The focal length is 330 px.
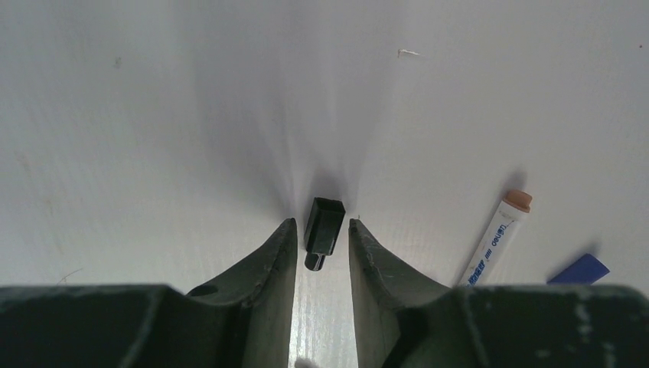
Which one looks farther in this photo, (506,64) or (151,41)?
(506,64)

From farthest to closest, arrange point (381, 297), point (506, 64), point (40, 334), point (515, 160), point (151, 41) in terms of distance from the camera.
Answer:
point (515, 160) > point (506, 64) > point (151, 41) > point (381, 297) > point (40, 334)

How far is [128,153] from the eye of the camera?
0.423ft

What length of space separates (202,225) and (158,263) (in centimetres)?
3.0

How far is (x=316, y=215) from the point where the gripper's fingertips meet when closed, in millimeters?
7

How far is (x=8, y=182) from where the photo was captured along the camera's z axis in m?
0.128

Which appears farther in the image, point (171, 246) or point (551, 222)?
point (551, 222)

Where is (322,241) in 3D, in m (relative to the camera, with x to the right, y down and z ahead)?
(-0.002, 0.025, 0.149)

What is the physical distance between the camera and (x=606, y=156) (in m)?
0.160

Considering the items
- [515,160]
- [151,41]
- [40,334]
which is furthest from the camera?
[515,160]

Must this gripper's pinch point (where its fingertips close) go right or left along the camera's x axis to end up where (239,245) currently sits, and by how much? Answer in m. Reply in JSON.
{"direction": "left", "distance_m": 0.039}

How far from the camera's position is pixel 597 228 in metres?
0.180

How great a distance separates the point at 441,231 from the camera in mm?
166

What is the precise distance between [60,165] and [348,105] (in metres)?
0.115

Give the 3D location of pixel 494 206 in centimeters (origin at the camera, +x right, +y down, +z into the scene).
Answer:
(8.5, 1.1, 16.4)

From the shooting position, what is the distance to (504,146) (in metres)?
0.150

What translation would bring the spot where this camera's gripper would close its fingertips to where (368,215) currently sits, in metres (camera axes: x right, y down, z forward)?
(0.022, -0.003, 0.007)

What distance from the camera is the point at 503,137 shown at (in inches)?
5.82

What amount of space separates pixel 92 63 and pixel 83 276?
3.79 inches

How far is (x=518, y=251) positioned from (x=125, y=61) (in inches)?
8.02

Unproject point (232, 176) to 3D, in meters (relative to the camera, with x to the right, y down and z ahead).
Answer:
(-0.039, -0.004, 0.138)

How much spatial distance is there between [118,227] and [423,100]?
141 mm

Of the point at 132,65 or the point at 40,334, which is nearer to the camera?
the point at 40,334

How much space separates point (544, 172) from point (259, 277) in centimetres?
14.8

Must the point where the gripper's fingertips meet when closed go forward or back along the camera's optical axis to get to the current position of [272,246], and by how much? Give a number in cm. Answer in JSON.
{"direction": "back", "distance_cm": 4.3}

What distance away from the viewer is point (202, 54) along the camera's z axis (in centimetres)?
11.7

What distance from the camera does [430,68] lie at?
130 mm
